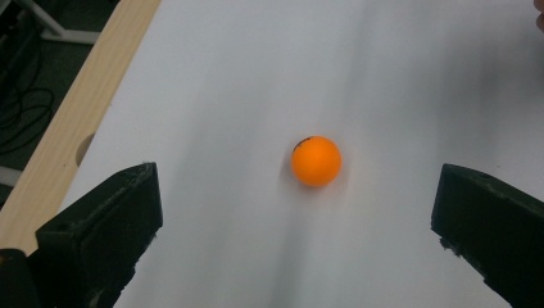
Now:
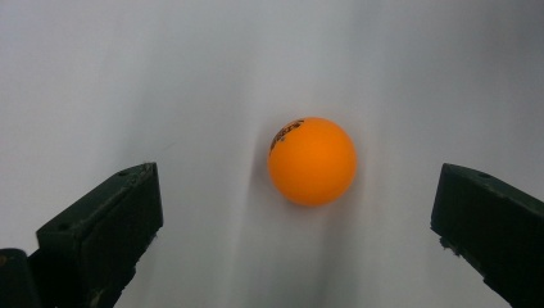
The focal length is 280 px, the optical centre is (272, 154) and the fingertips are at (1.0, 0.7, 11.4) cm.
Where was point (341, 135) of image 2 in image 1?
[333, 148]
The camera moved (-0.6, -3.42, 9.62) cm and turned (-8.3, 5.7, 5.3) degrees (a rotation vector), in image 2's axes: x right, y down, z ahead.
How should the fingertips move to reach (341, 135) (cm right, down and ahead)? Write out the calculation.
Same point in image 1: (333, 148)
Lens distortion: small
Without the rotation = (333, 148) rotated by (8.3, -5.7, -5.3) degrees = (302, 103)
Disparity in x = 302 - 341 = -39 px
Pixels from centre = 302 - 272 = 30 px
Depth = (focal length * move right - pixels from centre * move ahead) / disparity = (280 * (-0.6) - 30 * 9.62) / (-39) = (-168 - 288.6) / (-39) = -456.6 / (-39) = 11.7 cm
Right of the camera = (x - centre x) * depth / focal length = (341 - 272) * 11.7 / 280 = 2.9 cm
Down from the camera = (y - centre y) * depth / focal length = (135 - 154) * 11.7 / 280 = -0.8 cm
Offset = (right, down, depth) - fingertips = (2.9, -0.8, 11.7) - (1.0, 0.7, 11.4) = (1.9, -1.5, 0.3) cm
Would the fingertips close on that exact spot? maybe
